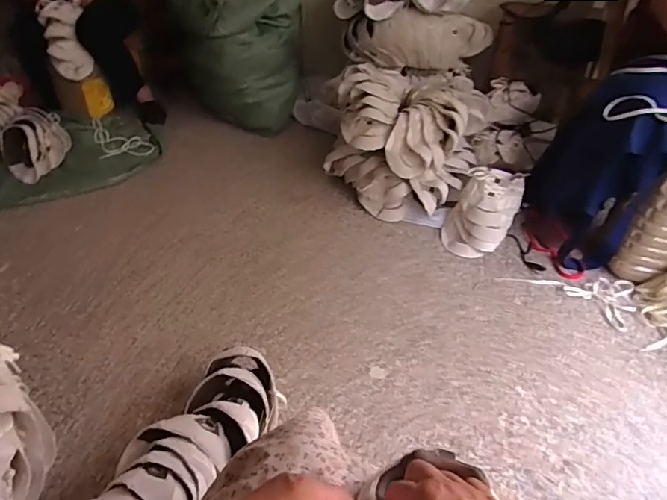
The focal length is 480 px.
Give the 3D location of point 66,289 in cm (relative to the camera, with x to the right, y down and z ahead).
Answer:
(-65.1, 9.5, 109.8)

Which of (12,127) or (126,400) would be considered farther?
(12,127)

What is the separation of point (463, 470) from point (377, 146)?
3.421 feet

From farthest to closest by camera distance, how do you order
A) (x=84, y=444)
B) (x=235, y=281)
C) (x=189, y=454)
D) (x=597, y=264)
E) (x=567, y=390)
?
(x=597, y=264) > (x=235, y=281) > (x=567, y=390) > (x=84, y=444) > (x=189, y=454)

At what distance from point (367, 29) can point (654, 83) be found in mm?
897

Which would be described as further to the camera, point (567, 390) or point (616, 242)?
point (616, 242)

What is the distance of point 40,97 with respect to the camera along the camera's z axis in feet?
5.124

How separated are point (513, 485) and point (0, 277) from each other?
1185 mm

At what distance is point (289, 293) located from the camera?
1.162 metres

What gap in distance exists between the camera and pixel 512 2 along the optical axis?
5.464ft

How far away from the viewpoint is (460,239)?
4.377 ft

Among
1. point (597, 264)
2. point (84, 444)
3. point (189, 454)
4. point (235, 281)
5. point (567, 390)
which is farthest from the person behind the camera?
point (597, 264)

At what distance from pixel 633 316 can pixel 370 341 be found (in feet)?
2.040

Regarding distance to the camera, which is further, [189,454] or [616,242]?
[616,242]

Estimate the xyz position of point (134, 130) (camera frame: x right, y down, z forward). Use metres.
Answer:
(-0.713, -0.424, 1.625)

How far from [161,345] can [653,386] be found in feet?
3.359

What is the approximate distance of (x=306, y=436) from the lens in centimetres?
44.2

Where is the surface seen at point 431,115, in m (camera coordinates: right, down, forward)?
(0.265, -0.375, 1.350)

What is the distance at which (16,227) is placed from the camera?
1.239 meters

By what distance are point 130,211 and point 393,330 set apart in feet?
2.727

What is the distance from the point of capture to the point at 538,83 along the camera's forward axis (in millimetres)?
1618

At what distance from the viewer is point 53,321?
3.349 feet

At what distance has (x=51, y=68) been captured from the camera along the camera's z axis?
152.0cm
